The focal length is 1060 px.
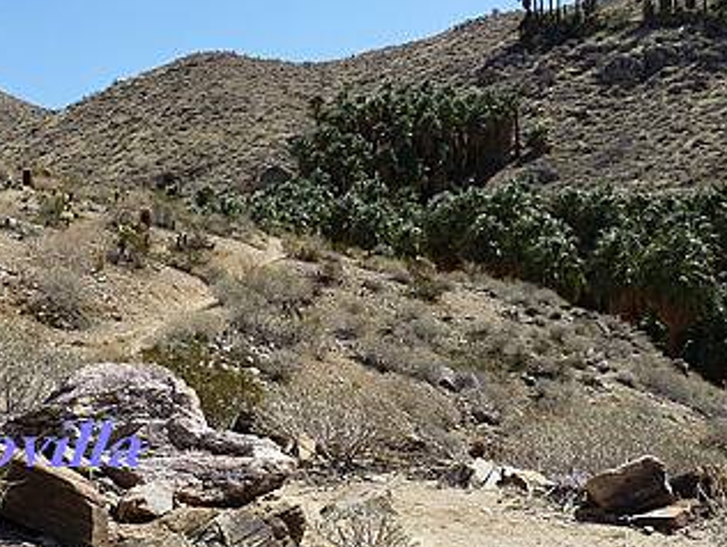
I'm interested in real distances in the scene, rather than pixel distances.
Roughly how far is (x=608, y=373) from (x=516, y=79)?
40.1 metres

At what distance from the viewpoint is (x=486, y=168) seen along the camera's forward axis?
1959 inches

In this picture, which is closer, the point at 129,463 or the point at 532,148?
the point at 129,463

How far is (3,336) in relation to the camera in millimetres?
10514

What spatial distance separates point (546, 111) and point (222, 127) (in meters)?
17.8

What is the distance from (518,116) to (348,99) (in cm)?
881

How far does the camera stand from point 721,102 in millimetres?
49322

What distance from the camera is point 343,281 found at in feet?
72.4

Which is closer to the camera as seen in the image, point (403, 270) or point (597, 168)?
point (403, 270)

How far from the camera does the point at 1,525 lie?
15.8 feet

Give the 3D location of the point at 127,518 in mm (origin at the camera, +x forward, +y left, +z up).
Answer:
(5190, 1167, -1214)

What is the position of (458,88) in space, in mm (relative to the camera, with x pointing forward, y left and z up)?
(59370, -5217, 10242)

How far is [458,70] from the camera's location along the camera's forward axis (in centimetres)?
6431

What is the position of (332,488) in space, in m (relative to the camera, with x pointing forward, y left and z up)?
(8.29, 0.25, -1.67)

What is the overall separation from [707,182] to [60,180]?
1012 inches

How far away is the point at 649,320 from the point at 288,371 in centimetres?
1669

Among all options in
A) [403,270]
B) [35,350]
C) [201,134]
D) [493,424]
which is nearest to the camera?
[35,350]

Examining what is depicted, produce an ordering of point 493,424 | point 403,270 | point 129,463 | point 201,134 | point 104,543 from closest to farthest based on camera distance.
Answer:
point 104,543, point 129,463, point 493,424, point 403,270, point 201,134

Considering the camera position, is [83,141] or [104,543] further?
[83,141]

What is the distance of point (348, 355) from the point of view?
1712cm

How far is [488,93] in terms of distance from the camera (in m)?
52.2

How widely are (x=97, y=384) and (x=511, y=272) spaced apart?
25093 mm

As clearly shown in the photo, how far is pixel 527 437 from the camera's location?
11.7 m
